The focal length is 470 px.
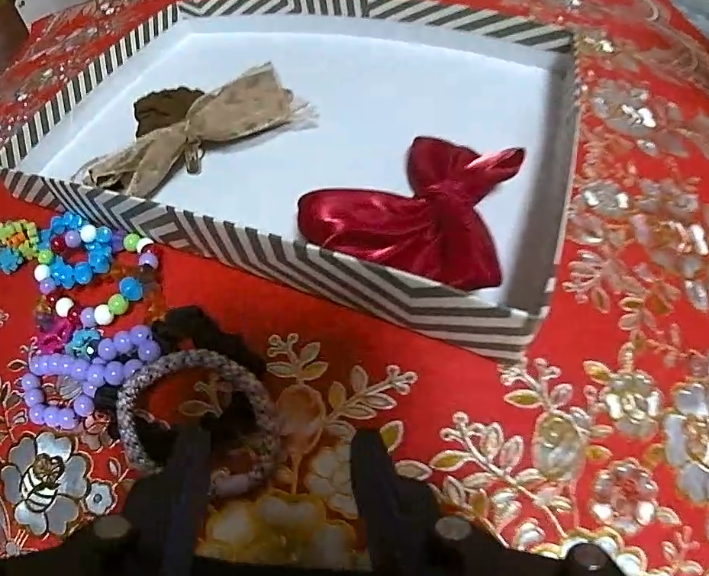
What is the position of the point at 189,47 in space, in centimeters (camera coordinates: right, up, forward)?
(-13.1, 20.8, 34.3)

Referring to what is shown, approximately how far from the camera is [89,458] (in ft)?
0.515

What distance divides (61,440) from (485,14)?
337 millimetres

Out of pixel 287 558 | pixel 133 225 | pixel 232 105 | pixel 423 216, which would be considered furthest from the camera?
pixel 232 105

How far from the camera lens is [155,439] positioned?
15.2 centimetres

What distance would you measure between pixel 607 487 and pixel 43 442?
0.226 m

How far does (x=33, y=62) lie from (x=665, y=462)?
0.688 meters

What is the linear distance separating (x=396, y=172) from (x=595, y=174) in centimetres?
10.8

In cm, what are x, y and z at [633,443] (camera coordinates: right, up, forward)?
(10.6, -5.4, 14.5)

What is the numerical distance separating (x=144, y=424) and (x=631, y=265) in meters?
0.219

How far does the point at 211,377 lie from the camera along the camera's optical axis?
6.88 inches

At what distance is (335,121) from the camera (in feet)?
0.836

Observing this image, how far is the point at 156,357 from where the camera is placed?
0.162 m

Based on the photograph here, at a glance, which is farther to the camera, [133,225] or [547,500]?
[133,225]

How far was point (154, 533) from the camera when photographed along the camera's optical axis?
0.067m

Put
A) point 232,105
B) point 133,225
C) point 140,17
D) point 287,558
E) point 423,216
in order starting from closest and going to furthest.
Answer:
1. point 287,558
2. point 423,216
3. point 133,225
4. point 232,105
5. point 140,17

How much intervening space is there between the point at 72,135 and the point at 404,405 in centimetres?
30.2

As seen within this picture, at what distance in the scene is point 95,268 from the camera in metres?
0.194

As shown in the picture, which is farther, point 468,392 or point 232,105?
point 232,105

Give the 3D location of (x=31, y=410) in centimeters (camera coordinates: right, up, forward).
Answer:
(-13.8, -5.3, 16.2)

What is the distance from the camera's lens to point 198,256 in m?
0.208

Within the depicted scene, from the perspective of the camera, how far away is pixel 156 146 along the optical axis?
0.711ft
